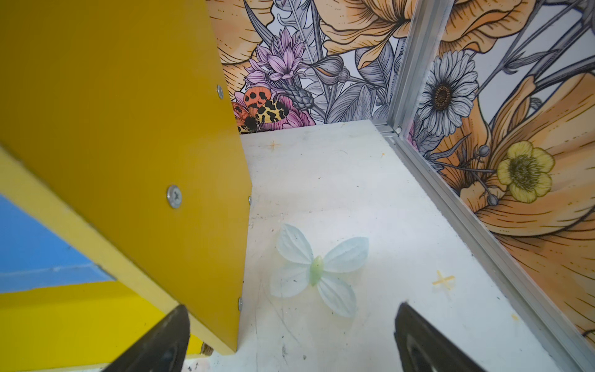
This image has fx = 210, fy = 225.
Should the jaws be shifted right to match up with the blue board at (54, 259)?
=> no
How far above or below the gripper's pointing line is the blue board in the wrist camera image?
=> up: 3.4 cm
